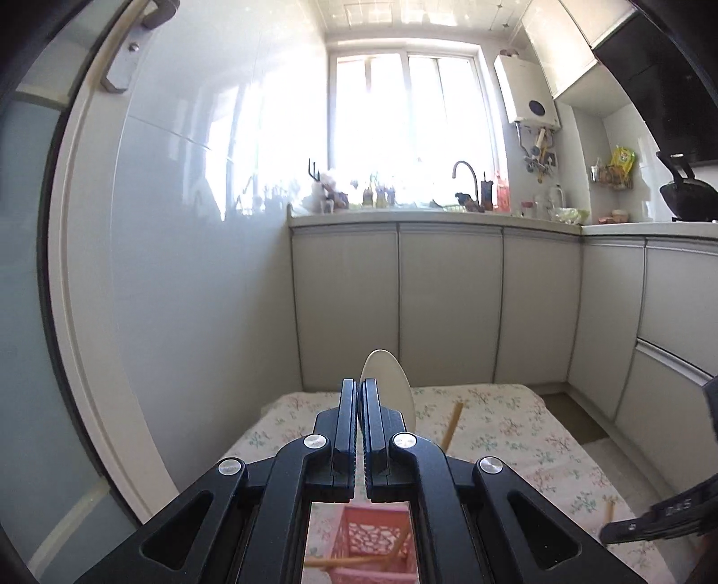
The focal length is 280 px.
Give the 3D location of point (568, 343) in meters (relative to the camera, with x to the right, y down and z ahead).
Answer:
(0.916, 0.123, 0.968)

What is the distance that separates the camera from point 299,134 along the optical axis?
3.328ft

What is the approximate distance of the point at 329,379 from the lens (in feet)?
3.691

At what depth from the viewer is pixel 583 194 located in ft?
3.439

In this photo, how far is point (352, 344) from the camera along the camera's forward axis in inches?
42.36

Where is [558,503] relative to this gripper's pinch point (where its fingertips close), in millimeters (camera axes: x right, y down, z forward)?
(274, 225, 109)

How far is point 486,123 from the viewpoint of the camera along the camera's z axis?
1.379 meters

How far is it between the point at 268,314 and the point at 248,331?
0.137 meters

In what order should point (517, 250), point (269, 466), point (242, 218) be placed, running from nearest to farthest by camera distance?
point (269, 466)
point (242, 218)
point (517, 250)

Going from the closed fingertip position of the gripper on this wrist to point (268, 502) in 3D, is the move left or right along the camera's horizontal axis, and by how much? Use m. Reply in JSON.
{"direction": "left", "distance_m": 0.022}

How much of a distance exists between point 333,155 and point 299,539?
6.127 ft

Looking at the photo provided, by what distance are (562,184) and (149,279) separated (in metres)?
1.965

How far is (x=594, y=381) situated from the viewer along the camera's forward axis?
0.796 m

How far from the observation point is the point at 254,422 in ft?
2.358

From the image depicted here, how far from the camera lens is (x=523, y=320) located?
97.5cm

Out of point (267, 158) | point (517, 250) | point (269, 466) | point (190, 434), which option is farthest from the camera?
point (517, 250)

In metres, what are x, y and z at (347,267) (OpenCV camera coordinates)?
(-0.050, -0.176, 1.014)

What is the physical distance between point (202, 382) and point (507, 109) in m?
2.006

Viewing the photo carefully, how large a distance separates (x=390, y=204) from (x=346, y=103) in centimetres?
83.9

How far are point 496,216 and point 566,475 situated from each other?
88.5cm

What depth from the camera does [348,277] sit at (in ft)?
3.349

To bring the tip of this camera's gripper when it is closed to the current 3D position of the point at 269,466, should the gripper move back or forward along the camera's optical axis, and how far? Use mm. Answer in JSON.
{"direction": "back", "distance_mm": 60}

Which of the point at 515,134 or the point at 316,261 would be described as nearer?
the point at 316,261

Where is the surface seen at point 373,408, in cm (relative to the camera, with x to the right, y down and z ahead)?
(0.5, 3.4, 9.9)

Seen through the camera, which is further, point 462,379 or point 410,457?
point 462,379

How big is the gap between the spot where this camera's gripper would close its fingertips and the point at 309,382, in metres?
1.063
